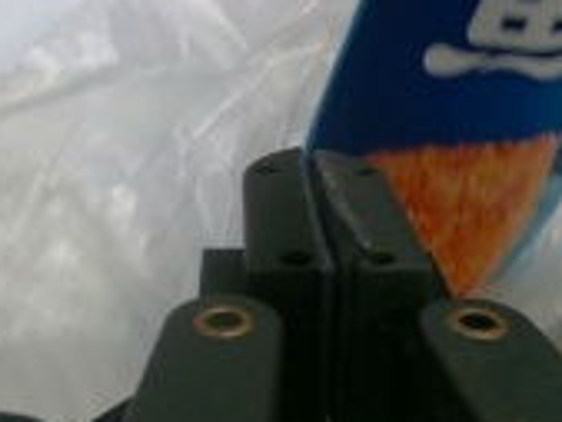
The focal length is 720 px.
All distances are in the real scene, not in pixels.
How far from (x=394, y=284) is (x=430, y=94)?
0.306 feet

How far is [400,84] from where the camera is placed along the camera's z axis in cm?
16.5

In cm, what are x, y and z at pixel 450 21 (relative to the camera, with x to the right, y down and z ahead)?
(3.6, -4.0, 15.4)

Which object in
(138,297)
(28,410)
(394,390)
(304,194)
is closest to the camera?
(394,390)

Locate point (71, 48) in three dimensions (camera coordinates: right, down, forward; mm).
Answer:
(-88, -68, 301)

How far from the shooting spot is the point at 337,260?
3.48 inches

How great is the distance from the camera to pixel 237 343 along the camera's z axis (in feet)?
0.236

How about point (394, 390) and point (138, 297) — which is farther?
point (138, 297)

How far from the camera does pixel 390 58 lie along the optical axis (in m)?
0.161

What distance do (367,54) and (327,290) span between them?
0.296 ft

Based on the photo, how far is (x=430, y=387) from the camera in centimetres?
7.1

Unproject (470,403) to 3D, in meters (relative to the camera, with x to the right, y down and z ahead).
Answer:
(0.016, 0.017, 0.063)

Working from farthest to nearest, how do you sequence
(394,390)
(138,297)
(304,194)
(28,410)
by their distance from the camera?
(138,297)
(28,410)
(304,194)
(394,390)

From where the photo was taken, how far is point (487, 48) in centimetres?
15.9

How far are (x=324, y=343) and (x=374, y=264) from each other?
0.011 m

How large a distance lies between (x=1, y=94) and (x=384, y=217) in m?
0.228

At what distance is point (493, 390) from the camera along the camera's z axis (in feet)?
0.211

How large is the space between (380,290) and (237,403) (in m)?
0.026

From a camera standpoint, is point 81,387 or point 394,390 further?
point 81,387

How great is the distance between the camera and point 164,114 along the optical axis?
0.922 ft

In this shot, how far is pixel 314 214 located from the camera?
3.89 inches
